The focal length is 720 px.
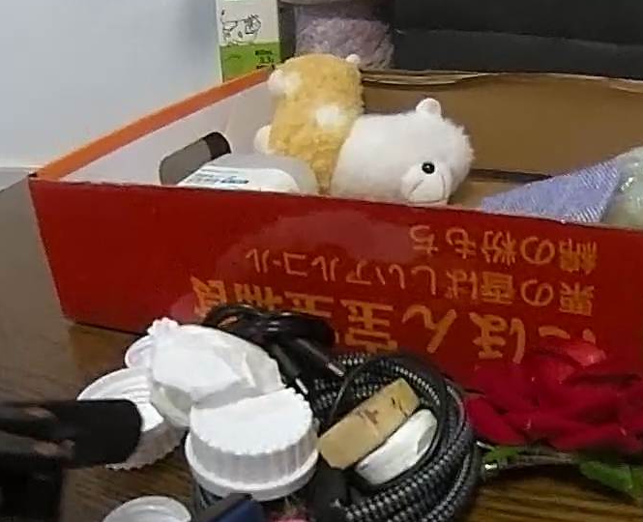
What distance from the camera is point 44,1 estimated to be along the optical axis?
3.426ft

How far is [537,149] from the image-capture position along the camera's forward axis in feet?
1.40

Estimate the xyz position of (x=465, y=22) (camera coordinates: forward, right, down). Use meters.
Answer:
(0.640, 0.126, -0.225)

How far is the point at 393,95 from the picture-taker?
45.3cm

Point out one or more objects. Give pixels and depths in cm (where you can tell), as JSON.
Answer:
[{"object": "red cardboard box", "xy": [305, 264], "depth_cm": 25.2}, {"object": "braided cable", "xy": [382, 486]}]

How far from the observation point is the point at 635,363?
214mm

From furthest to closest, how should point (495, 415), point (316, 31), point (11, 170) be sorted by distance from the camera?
1. point (11, 170)
2. point (316, 31)
3. point (495, 415)

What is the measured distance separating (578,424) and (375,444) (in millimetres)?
59

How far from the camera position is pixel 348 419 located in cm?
21.3

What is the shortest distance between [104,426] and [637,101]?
0.34 metres

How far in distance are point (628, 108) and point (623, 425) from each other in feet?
0.88

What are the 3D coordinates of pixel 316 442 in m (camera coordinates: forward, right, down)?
(0.208, -0.002, 0.053)

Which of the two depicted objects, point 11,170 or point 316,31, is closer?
point 316,31

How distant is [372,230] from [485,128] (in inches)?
9.03

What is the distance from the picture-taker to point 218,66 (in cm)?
93.4

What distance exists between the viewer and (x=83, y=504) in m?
0.22

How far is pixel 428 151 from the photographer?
15.21 inches

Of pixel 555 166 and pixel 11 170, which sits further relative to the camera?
pixel 11 170
